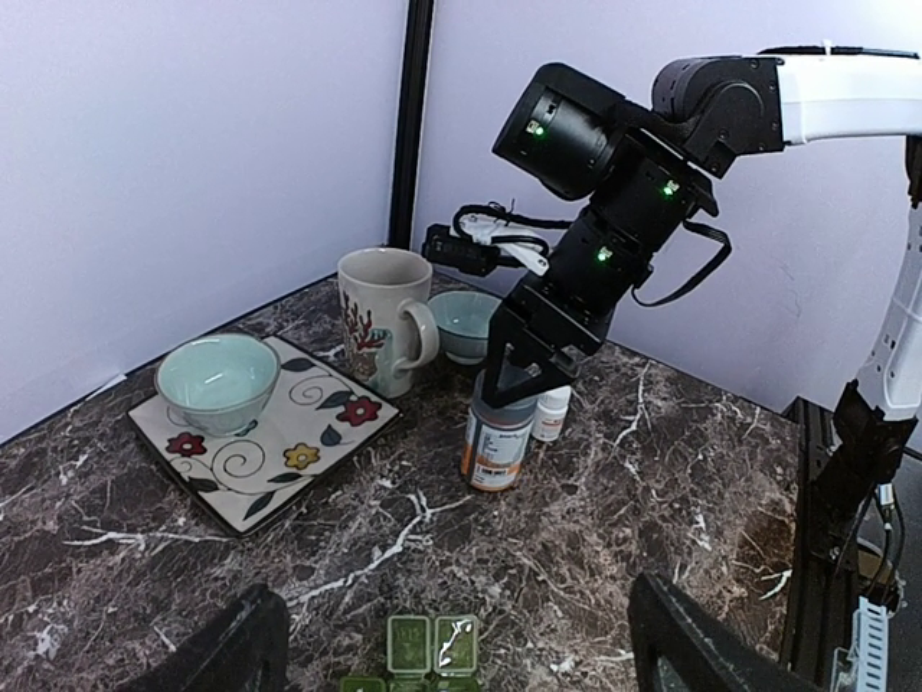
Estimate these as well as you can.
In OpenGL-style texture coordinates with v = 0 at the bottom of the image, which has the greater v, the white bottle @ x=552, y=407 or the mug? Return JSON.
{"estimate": "the mug"}
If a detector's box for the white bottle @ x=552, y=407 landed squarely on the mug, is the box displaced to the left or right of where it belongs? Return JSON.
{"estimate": "left"}
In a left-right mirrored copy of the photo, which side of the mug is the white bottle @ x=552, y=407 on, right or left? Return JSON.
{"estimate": "left"}
